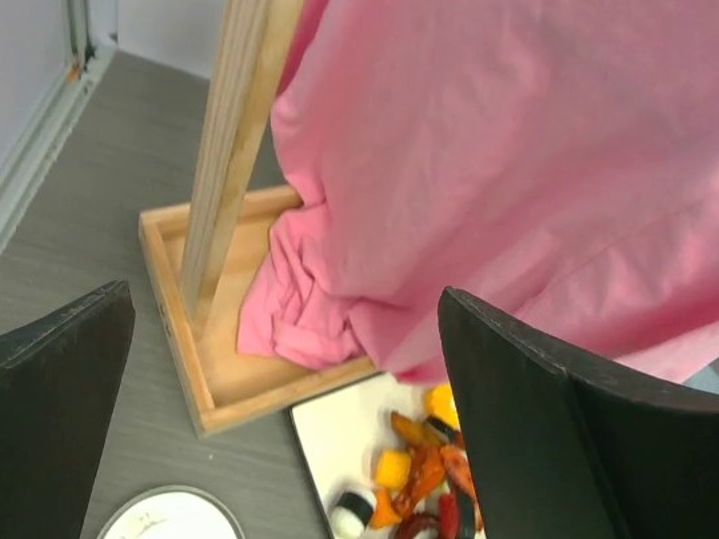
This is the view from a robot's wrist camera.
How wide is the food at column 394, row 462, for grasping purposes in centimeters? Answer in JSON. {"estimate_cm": 3.2}
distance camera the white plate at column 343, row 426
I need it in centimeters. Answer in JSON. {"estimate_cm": 53.9}
